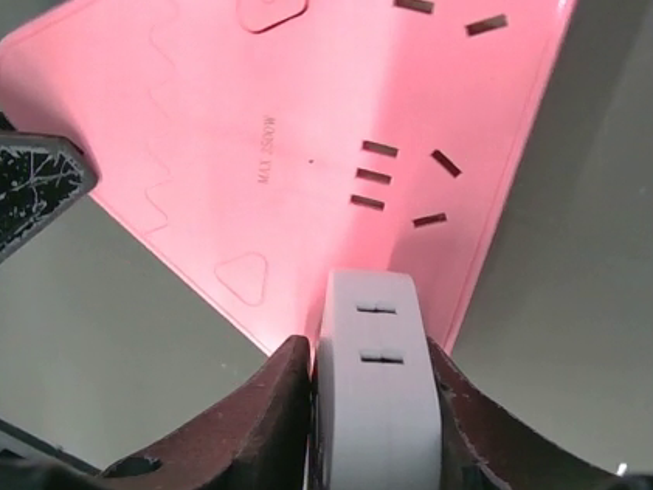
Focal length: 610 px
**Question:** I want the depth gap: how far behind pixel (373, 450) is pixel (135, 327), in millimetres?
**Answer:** 138

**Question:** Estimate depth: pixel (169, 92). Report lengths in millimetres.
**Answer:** 137

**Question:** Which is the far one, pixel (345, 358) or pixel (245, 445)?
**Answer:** pixel (345, 358)

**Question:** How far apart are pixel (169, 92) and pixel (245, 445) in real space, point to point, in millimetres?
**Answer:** 84

